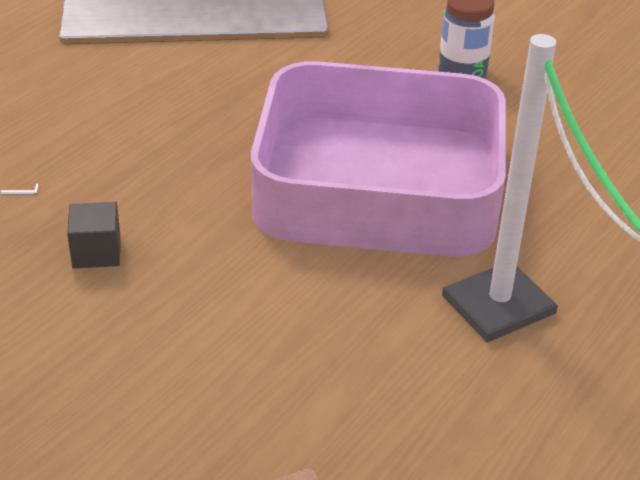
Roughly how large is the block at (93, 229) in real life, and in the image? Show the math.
Physical size ≈ 6.3 cm
Edges: (92, 203), (95, 266)
Size in the image = √((95 − 92)² + (266 − 203)²) = 63 px
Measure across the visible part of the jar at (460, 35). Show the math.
Physical size ≈ 6.0 cm
Edges: (442, 33), (491, 39)
Size in the image = √((491 − 442)² + (39 − 33)²) = 49 px
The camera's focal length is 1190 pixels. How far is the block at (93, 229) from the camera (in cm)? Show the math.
Depth = focal length × physical size / size in the image = 1190 × 6.3 / 63 = 119.0 cm
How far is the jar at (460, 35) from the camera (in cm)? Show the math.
Depth = focal length × physical size / size in the image = 1190 × 6.0 / 49 = 145.7 cm
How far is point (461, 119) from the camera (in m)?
1.36
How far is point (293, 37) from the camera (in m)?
1.52
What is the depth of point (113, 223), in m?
1.16
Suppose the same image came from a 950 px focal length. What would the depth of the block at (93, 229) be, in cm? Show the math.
Depth = focal length × physical size / size in the image = 950 × 6.3 / 63 = 95.0 cm
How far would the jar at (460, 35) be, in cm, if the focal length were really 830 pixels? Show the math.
Depth = focal length × physical size / size in the image = 830 × 6.0 / 49 = 101.6 cm
